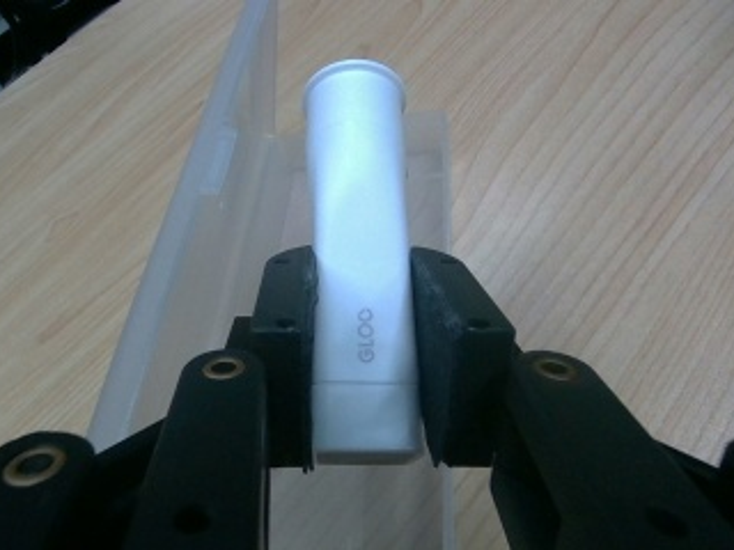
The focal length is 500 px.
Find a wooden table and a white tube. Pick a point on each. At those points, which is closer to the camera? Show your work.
Wooden table: at (1, 230), depth ≈ 27.0 cm
White tube: at (356, 241), depth ≈ 9.9 cm
Comparison: 9.9 < 27.0
Answer: white tube
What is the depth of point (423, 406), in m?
0.09
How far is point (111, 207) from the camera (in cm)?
25.1
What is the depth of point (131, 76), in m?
0.32
